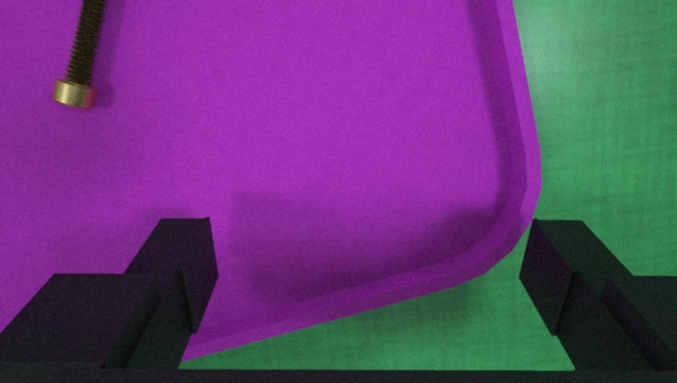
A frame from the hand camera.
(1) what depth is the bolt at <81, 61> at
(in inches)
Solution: Approx. 5.6 inches
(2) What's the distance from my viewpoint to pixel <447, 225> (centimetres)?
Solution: Approx. 16.5 centimetres
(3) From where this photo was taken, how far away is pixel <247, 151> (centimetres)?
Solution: Approx. 15.7 centimetres
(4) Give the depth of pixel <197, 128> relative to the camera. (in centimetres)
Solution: Approx. 15.5 centimetres
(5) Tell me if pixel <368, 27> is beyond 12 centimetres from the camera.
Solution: Yes
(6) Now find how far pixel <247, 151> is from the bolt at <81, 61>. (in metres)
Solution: Approx. 0.059 metres
